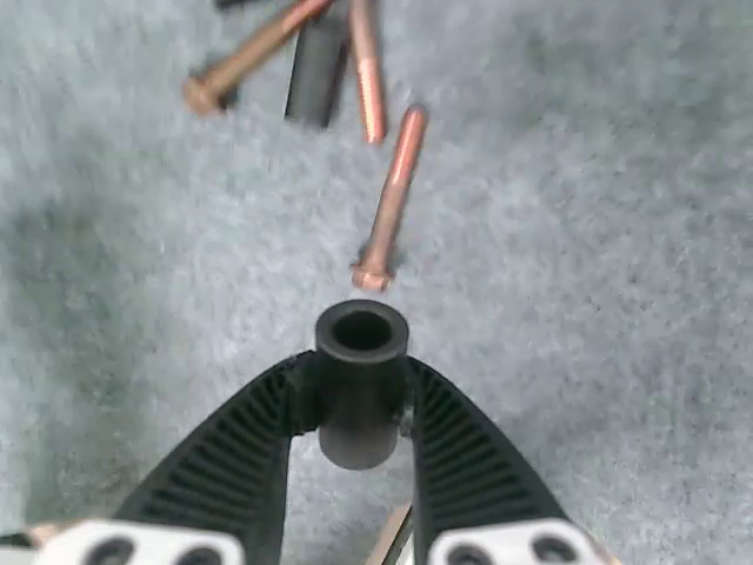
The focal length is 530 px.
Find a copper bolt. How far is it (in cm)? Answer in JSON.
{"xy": [370, 273], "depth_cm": 22.4}
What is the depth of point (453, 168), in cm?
22.5
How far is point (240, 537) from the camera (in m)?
0.078
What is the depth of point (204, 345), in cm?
25.4
